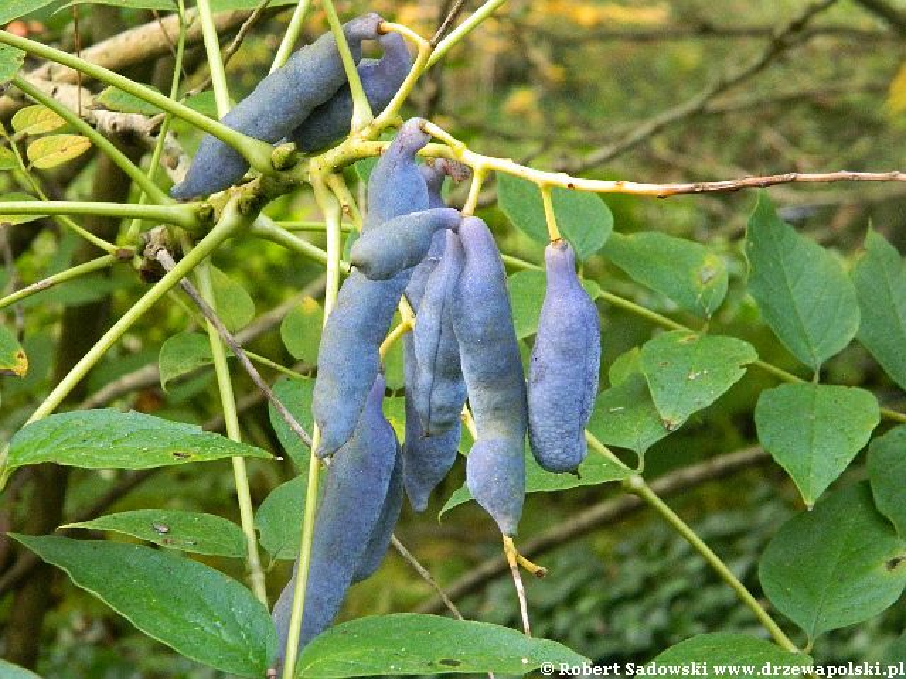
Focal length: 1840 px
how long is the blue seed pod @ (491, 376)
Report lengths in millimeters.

About 86 millimeters, I think.

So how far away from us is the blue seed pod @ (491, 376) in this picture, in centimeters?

Looks like 50.0 centimeters.

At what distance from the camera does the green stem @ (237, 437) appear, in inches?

Looks like 24.4 inches.

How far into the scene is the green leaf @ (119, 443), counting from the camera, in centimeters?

The depth is 52.9 centimeters.

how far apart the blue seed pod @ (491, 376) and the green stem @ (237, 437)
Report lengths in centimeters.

14.7 centimeters

